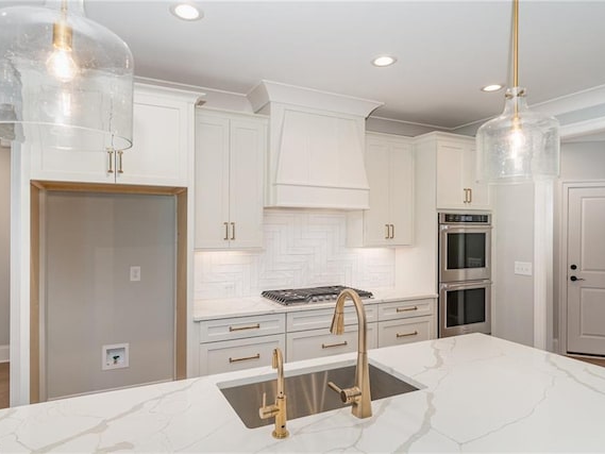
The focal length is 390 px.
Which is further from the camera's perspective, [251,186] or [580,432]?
[251,186]

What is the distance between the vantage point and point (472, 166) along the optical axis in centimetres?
373

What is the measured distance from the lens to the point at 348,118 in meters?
3.31

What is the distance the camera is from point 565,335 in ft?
15.2

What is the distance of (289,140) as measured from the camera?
3.05m

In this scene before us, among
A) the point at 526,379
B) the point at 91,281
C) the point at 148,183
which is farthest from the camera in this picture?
the point at 91,281

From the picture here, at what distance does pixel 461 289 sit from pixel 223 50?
286 centimetres

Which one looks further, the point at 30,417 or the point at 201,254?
the point at 201,254

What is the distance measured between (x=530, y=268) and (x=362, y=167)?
1.81 m

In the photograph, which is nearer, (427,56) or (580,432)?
(580,432)

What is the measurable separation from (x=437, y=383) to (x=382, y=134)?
2.53 metres

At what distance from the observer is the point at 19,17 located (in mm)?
883

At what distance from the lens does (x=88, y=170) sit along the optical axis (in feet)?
7.56

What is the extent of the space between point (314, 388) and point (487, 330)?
2.82 m

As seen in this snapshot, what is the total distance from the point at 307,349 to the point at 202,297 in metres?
0.92

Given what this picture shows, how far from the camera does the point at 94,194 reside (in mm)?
2939

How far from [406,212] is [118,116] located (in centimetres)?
307

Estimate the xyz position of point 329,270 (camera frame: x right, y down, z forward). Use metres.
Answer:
(0.25, 0.40, 3.67)

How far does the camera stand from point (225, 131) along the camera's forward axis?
9.51 feet

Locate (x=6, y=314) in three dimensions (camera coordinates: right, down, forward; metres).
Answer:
(-3.11, 0.92, 4.07)

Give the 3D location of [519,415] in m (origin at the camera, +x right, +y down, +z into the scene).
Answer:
(0.70, 0.60, 1.28)

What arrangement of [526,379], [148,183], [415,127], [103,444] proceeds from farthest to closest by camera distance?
[415,127] > [148,183] > [526,379] > [103,444]

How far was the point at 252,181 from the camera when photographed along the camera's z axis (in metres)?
3.00
